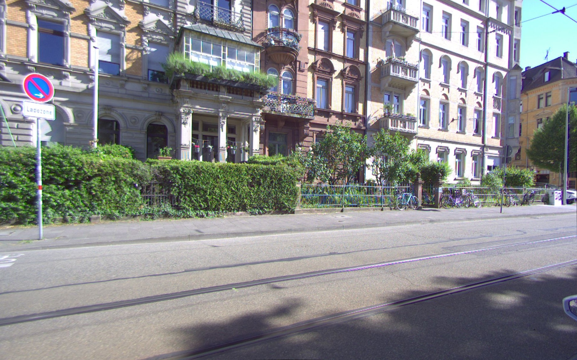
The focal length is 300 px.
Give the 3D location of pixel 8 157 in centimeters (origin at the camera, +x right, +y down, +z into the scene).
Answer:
(-757, -65, 795)

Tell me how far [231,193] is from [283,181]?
6.98 ft

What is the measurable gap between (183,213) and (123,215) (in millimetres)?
1788

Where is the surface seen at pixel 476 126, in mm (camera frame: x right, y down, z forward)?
(17926, -5131, 28509)

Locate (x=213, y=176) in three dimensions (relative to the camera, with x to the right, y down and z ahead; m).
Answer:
(-2.74, -0.18, 10.53)

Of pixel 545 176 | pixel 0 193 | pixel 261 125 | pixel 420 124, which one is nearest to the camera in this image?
pixel 0 193

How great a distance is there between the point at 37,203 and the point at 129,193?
2.27 m

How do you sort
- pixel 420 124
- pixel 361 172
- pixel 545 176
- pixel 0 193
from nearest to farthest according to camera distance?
pixel 0 193 → pixel 361 172 → pixel 420 124 → pixel 545 176

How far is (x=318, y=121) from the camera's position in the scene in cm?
1968

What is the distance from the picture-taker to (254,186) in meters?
11.3

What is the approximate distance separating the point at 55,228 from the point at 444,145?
27233 millimetres

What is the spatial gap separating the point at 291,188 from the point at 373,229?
3685mm

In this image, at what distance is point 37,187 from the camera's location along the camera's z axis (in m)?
6.76

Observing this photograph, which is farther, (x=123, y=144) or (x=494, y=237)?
(x=123, y=144)

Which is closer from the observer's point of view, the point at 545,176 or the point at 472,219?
the point at 472,219

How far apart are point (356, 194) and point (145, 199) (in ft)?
29.9

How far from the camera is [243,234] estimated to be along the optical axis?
8.37 metres

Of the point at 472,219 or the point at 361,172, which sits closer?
the point at 472,219

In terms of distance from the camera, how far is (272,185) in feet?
38.2

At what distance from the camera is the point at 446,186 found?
17884 mm

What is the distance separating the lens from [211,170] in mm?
10493

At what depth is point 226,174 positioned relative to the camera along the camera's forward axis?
10759 mm

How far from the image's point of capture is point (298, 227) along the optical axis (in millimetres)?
9246
